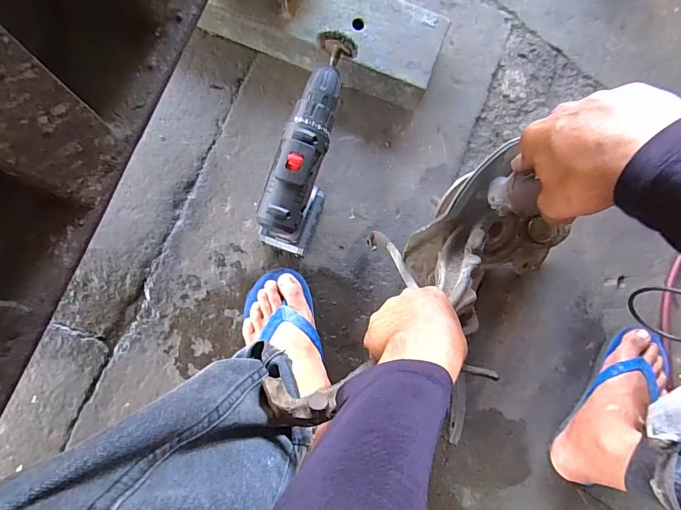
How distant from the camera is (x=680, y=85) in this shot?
28.17 inches

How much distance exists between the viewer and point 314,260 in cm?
61.3

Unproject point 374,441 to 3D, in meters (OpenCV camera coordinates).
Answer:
(0.018, 0.097, 0.209)

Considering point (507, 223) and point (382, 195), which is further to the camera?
point (382, 195)

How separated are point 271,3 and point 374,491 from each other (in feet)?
2.122

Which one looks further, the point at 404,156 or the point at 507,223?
the point at 404,156

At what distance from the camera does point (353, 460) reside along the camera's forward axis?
198 mm

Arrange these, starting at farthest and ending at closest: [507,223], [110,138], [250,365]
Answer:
[507,223] → [250,365] → [110,138]

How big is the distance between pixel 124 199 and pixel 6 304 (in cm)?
47.8

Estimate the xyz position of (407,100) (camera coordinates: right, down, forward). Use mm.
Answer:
(105, -241, 625)

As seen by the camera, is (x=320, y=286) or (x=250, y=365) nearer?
(x=250, y=365)

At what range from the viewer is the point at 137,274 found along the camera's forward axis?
590 millimetres

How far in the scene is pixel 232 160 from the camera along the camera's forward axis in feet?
2.039

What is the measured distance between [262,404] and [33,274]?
0.731ft

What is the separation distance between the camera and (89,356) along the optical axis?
56.9cm

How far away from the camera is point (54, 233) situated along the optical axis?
7.14 inches

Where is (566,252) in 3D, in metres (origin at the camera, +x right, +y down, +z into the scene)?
(0.363, -0.004, 0.643)

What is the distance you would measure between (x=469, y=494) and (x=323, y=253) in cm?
41.4

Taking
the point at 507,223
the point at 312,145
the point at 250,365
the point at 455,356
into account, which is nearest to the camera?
the point at 455,356

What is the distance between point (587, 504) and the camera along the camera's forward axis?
23.43 inches

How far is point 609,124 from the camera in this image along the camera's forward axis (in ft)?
0.839

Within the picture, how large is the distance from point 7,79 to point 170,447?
20.8cm

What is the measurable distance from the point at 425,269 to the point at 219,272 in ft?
0.983
